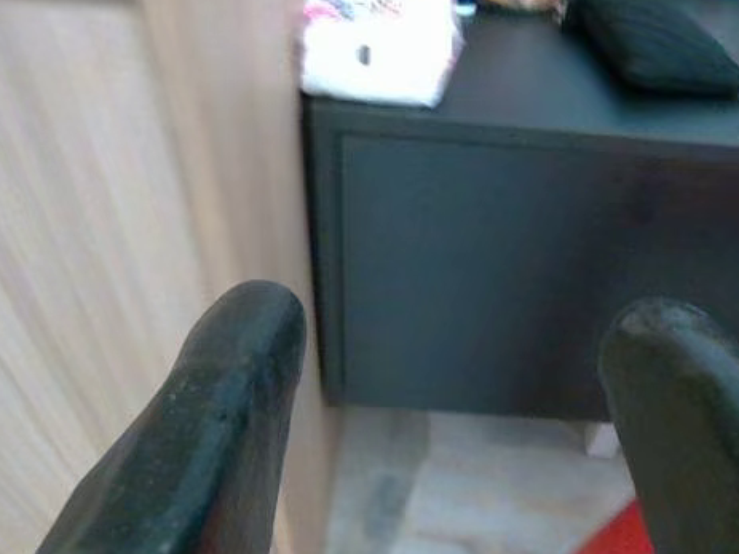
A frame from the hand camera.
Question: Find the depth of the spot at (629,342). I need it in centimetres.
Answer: 10 centimetres

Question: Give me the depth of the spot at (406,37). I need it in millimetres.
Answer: 418 millimetres

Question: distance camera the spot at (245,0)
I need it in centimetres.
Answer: 32 centimetres

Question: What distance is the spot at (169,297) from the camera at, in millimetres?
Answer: 349 millimetres

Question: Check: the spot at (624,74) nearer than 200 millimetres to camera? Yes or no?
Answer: No

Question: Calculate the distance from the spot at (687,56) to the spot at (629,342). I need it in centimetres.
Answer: 48 centimetres

